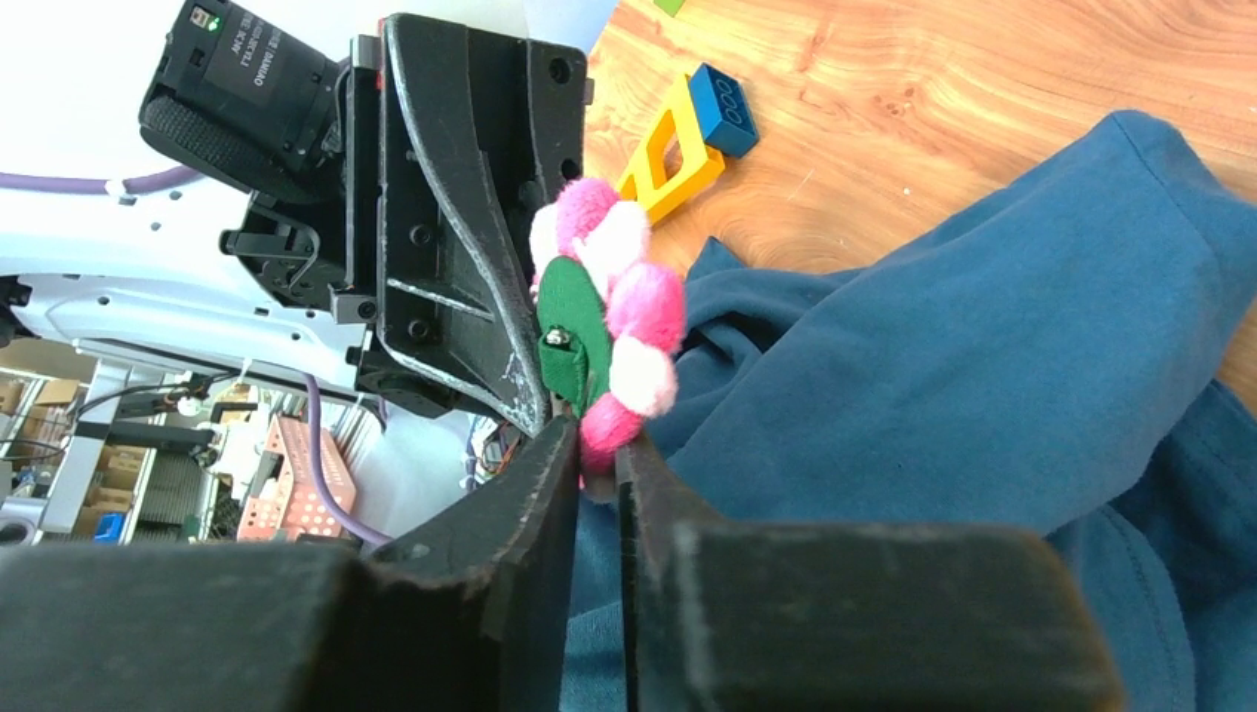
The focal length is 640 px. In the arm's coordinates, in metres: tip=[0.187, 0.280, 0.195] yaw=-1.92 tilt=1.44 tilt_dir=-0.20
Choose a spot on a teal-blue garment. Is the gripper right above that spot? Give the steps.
Teal-blue garment: pixel (971, 381)
Spot straight below the gripper: (721, 467)
Offset right in the image ≈ 0.054 m
Offset up in the image ≈ 0.020 m
Image right, in the arm's axes = (cos(yaw), sin(yaw)) = (cos(-1.92), sin(-1.92)) = (-0.342, -0.940)
Image up, in the arm's axes = (-sin(yaw), cos(yaw)) = (0.940, -0.342)
Move = offset right × image right + offset up × image up = 0.054 × (-0.342, -0.940) + 0.020 × (0.940, -0.342) = (0.000, -0.058) m
Target = tip + move = (0.187, 0.280) + (0.000, -0.058) = (0.187, 0.222) m
Distance to move = √(0.000² + (-0.058)²) = 0.058 m
Lined up (within 0.02 m)? 0.058 ≥ 0.02, so no
